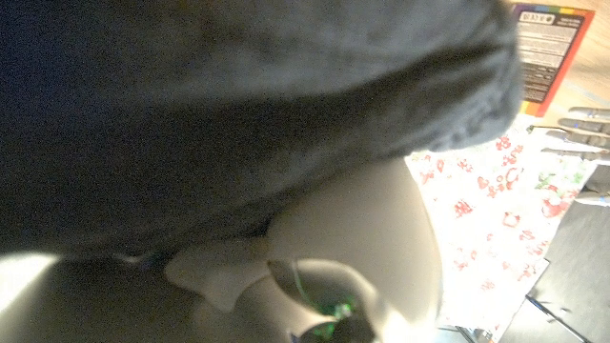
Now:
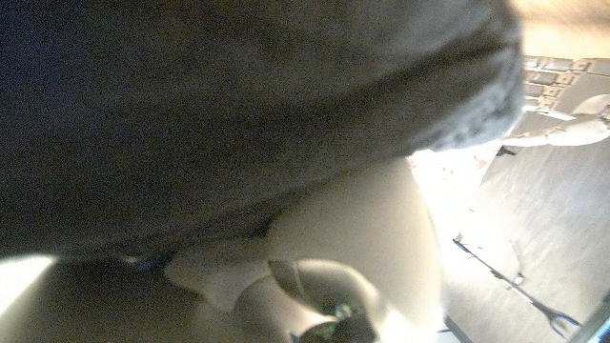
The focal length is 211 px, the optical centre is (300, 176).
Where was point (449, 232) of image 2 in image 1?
[519, 286]
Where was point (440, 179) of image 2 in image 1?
[503, 225]
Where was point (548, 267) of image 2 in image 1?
out of view
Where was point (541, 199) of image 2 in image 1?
out of view
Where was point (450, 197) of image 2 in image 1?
[517, 246]
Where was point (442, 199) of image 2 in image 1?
[507, 248]
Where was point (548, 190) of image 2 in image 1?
out of view
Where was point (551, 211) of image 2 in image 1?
out of view
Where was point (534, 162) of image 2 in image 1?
out of view
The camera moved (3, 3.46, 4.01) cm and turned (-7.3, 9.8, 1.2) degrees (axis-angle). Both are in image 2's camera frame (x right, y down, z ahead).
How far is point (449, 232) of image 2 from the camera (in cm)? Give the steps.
In image 1: (519, 286)
Lens distortion: small, but non-square pixels can throw off triangulation
Depth ≈ 107.6 cm
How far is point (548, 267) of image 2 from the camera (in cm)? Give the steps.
In image 1: out of view, so can't triangulate
Depth ≈ 139.8 cm
